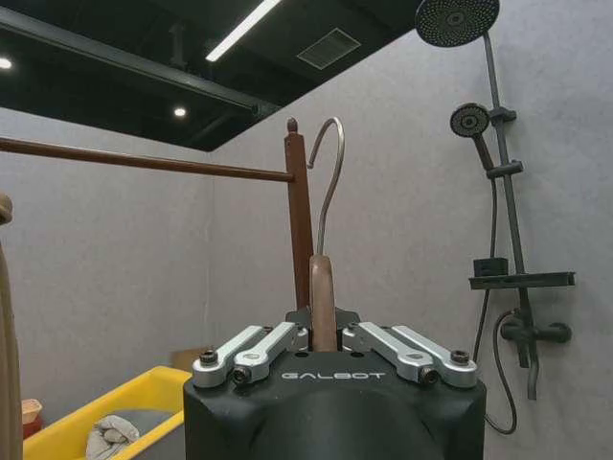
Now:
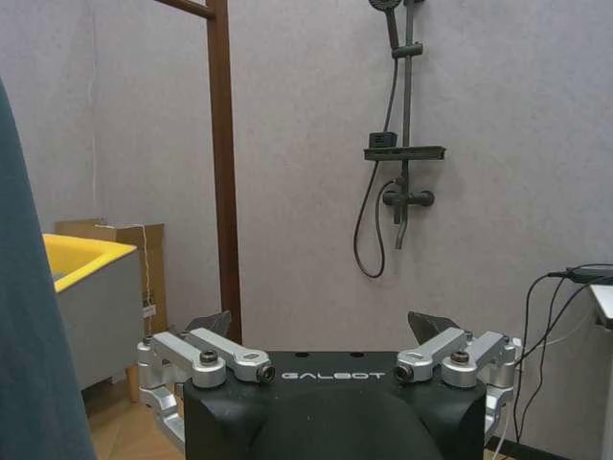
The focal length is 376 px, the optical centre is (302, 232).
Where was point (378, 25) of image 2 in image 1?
[467, 149]
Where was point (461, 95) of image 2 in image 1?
[581, 209]
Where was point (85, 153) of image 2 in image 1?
[200, 286]
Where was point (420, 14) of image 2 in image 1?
[512, 132]
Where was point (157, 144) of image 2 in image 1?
[260, 275]
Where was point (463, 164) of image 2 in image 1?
[603, 290]
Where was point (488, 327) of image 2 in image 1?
out of view
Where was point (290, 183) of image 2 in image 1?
[390, 313]
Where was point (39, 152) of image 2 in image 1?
[163, 288]
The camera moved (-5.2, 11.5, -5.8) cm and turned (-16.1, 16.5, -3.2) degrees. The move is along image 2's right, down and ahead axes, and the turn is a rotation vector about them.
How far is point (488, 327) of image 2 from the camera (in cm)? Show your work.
Match in image 1: out of view, so can't triangulate
Depth ~ 135.5 cm
